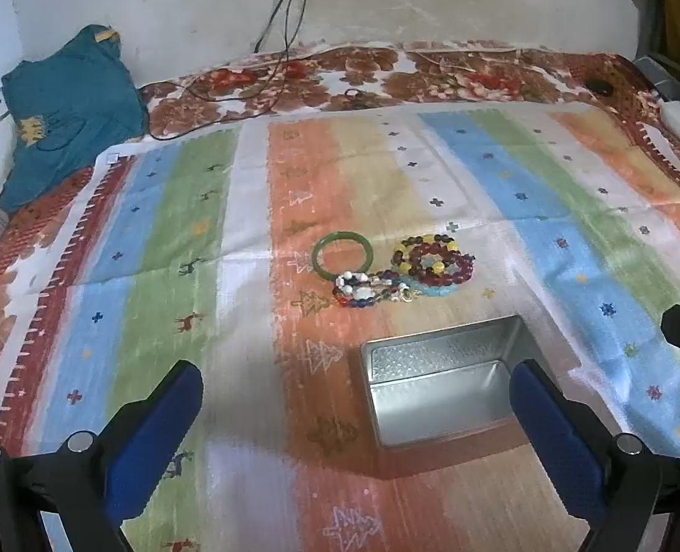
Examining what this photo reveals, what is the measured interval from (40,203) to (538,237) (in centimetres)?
91.7

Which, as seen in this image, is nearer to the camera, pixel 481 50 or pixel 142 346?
pixel 142 346

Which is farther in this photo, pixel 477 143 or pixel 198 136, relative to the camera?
pixel 198 136

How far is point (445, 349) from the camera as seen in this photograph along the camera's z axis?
1.006 ft

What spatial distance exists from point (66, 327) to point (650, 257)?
80.3 cm

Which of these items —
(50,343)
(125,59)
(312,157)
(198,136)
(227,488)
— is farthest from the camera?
(125,59)

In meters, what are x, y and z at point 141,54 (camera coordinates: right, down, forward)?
(-0.602, -0.648, 0.868)

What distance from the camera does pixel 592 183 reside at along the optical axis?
54.6 centimetres

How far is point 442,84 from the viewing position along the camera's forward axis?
839 millimetres

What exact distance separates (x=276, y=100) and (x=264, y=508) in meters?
0.819

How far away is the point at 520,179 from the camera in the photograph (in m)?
0.550

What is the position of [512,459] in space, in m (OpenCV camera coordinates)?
(0.140, 0.153, 0.262)

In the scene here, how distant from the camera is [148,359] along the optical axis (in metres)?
0.354

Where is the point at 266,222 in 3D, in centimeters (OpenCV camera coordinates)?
(-10.1, -7.3, 50.5)

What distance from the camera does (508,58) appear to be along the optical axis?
0.895 m

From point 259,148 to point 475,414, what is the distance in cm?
56.6

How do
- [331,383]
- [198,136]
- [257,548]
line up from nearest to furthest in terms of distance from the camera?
[257,548]
[331,383]
[198,136]

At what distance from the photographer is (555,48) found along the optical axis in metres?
0.935

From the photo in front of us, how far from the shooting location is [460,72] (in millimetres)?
857

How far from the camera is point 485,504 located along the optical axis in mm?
236

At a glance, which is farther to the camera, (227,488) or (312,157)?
(312,157)

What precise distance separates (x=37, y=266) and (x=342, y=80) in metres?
0.792

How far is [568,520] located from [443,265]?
305 mm
